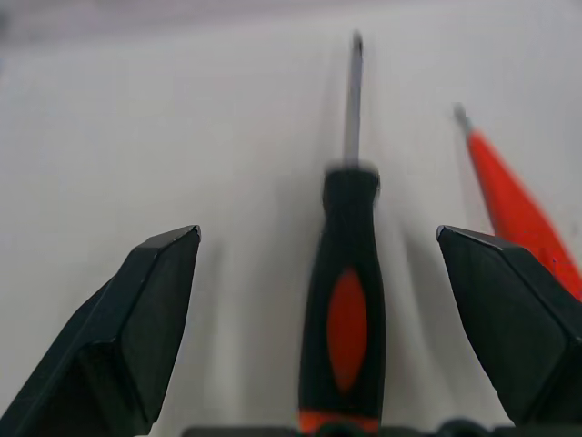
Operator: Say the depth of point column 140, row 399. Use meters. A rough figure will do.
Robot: 0.07
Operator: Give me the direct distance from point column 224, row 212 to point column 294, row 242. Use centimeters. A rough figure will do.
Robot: 3
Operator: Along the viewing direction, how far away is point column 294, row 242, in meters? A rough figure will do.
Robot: 0.12
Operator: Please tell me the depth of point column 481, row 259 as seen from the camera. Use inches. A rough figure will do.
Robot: 3
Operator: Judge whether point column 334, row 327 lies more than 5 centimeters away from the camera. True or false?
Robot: true
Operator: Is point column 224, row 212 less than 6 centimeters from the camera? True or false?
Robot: false
